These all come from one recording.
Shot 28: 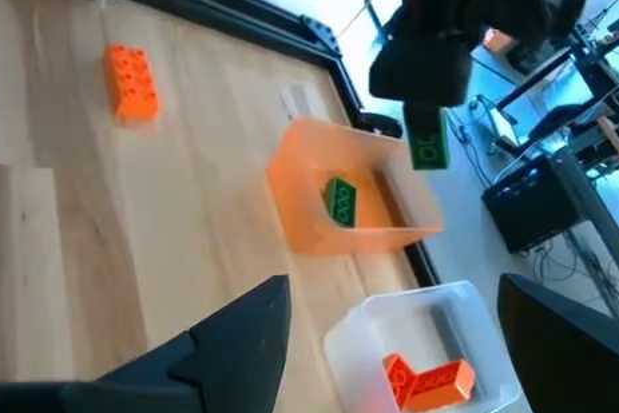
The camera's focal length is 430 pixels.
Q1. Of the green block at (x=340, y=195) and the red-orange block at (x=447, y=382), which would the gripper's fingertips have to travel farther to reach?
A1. the green block

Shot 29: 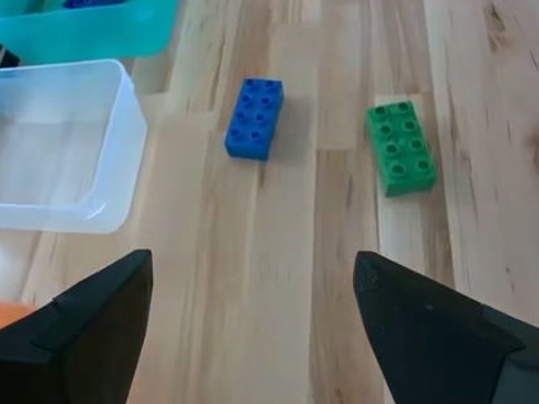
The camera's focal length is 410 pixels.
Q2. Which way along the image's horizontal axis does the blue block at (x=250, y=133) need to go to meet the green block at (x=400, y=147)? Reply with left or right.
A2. right

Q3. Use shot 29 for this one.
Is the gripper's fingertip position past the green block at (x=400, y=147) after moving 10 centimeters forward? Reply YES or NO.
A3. NO

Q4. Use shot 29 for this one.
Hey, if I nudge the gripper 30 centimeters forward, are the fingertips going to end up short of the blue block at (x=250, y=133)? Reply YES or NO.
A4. NO

